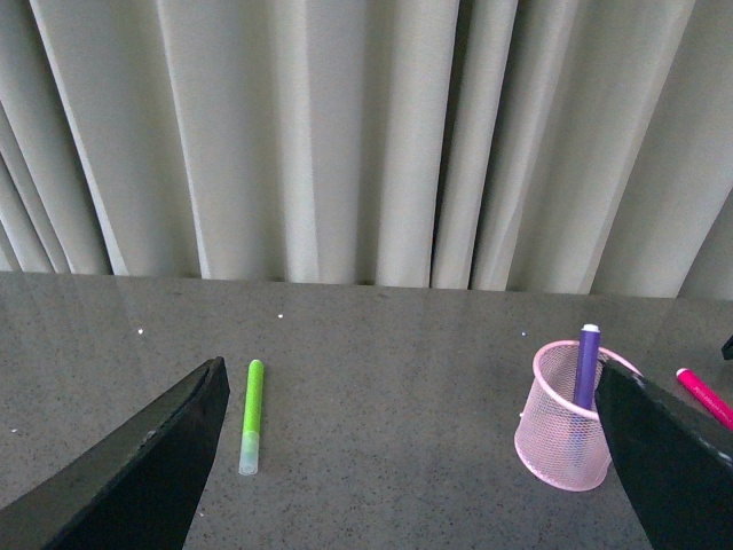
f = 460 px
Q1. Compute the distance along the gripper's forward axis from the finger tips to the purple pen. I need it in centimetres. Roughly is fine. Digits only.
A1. 24

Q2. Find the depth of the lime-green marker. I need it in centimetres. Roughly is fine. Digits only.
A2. 44

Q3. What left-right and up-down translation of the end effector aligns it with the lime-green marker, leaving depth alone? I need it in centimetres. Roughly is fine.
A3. left: 12, down: 25

